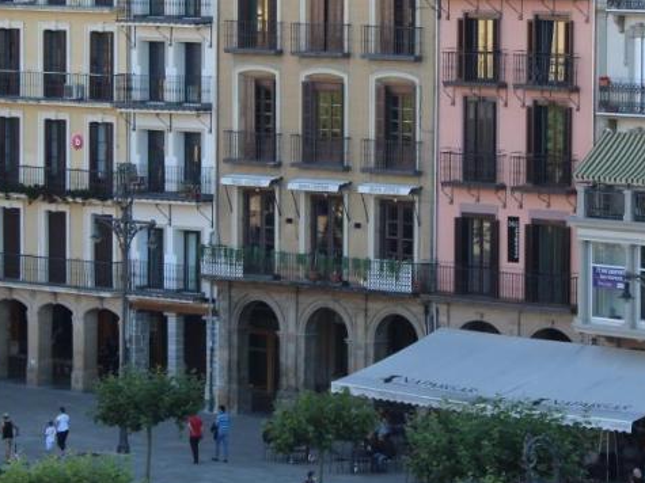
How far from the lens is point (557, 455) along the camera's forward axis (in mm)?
77603

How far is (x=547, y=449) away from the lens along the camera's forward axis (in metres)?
77.0

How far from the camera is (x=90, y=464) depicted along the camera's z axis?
254ft

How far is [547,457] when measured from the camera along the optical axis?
80.0m
